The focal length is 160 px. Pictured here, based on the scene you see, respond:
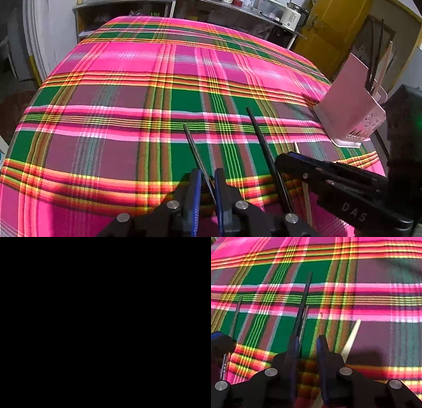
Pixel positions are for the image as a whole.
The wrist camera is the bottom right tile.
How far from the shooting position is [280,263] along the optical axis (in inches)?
7.69

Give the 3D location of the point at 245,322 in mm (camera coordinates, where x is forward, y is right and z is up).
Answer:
(162, -75, -2)

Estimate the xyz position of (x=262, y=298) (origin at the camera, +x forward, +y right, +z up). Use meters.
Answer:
(0.171, -0.059, 0.026)

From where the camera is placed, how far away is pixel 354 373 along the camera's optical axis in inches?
3.23

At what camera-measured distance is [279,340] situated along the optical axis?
0.14 meters

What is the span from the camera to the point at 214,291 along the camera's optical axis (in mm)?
208

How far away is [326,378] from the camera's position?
0.264 ft

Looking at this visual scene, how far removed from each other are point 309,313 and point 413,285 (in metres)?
0.10

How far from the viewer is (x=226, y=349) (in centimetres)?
14.2

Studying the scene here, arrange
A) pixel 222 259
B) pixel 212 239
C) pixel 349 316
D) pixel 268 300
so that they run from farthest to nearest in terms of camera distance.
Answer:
pixel 212 239
pixel 222 259
pixel 268 300
pixel 349 316

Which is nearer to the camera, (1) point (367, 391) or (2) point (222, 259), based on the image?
(1) point (367, 391)

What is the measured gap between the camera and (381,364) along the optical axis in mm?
110

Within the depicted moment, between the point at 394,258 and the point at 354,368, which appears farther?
the point at 394,258

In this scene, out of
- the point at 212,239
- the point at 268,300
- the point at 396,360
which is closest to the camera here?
the point at 396,360

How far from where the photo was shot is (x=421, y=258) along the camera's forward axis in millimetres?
141

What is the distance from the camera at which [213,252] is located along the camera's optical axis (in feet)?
0.94

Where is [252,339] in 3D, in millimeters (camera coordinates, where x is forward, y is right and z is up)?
(150, -62, -18)

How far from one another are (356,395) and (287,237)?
231 mm

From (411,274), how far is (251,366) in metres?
0.18

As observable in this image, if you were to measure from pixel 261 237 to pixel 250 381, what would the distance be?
0.856 ft

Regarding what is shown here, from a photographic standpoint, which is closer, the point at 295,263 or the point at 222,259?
the point at 295,263

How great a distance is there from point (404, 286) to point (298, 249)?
0.14 m

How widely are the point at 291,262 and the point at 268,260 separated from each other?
39 millimetres
